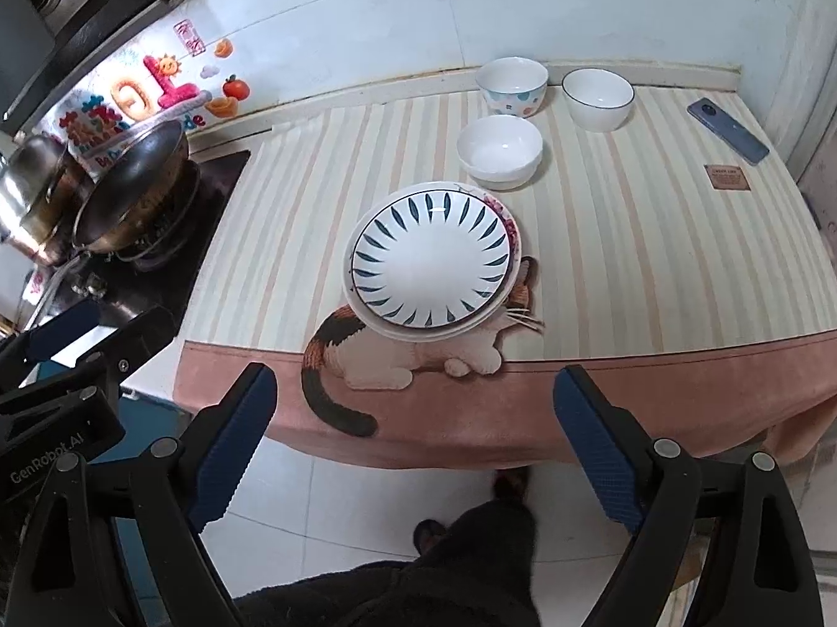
Operator: From which side should air be blown at the blue phone to move it away from the photo's middle, right or left?
A: right
B: left
Robot: B
Operator: Which half of the photo could you skip when looking for the blue phone, left or right?
A: right
B: left
Robot: B
